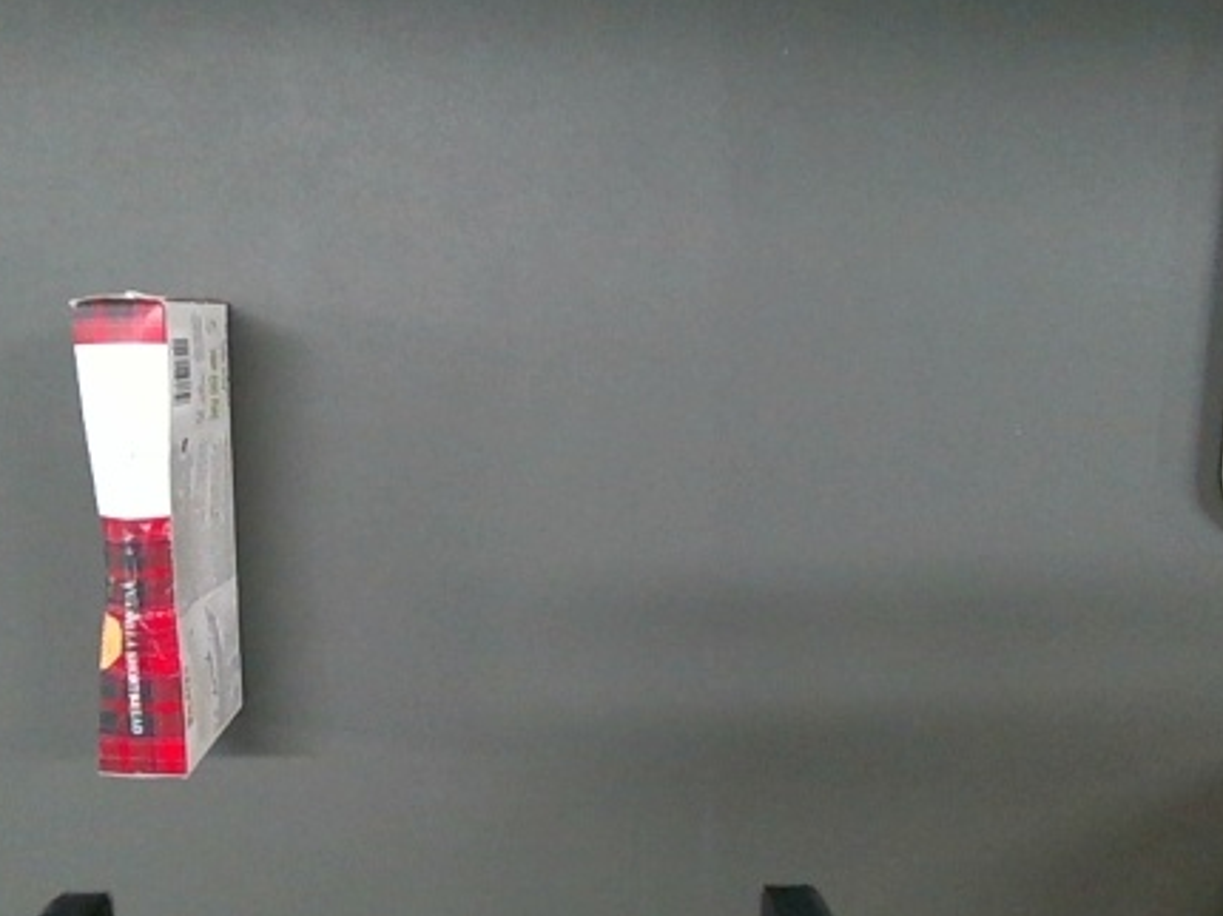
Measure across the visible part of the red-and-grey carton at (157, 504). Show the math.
Physical span ≈ 20.3 cm
Opposite edges: (149, 298), (168, 776)
Apparent span = √((168 − 149)² + (776 − 298)²) = 478 px
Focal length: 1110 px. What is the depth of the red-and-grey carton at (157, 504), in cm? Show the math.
Distance = focal length × physical span ÷ apparent span = 1110 × 20.3 ÷ 478 = 47.1 cm
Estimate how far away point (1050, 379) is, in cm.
53.5
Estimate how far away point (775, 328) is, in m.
0.530
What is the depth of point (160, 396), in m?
0.445
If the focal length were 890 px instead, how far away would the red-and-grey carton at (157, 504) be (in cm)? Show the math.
Distance = focal length × physical span ÷ apparent span = 890 × 20.3 ÷ 478 = 37.8 cm
